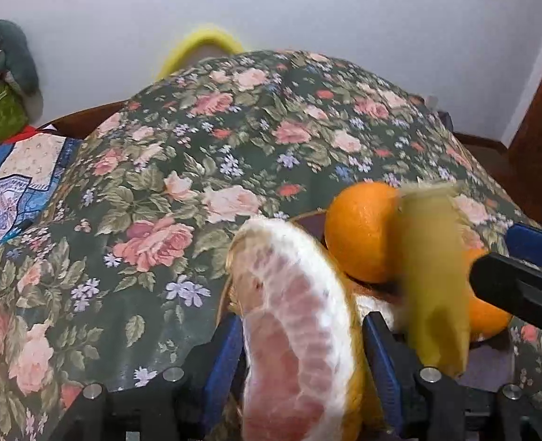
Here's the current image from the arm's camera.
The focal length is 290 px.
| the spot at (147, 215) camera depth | 22.7 centimeters |
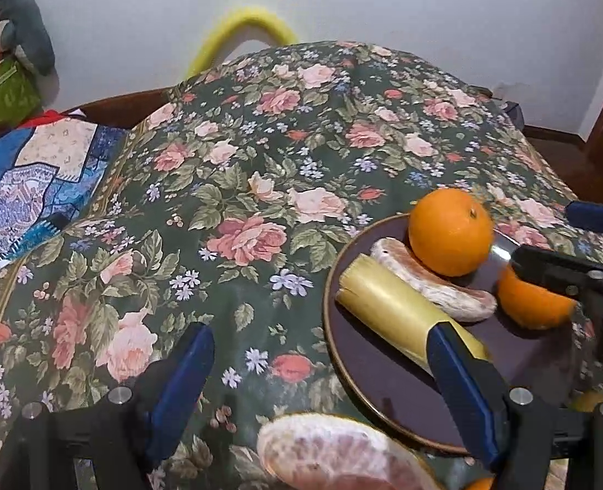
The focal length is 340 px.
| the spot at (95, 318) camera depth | 19.0 centimeters |
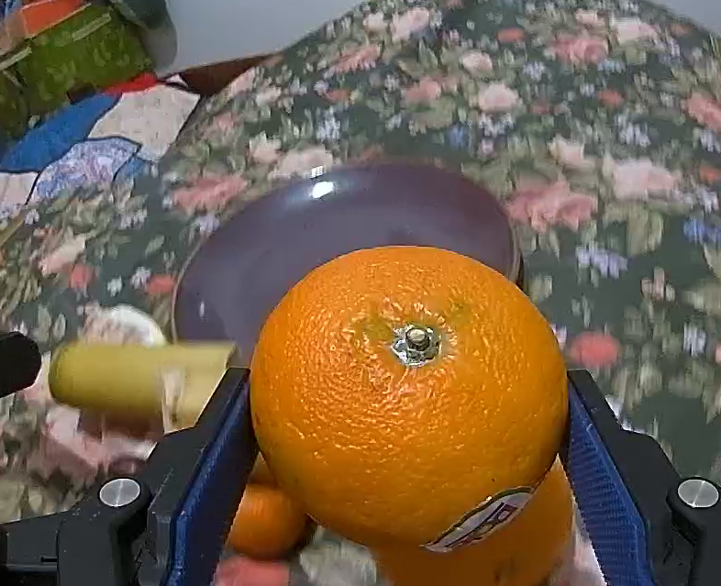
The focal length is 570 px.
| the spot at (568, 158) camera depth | 37.1 centimeters |
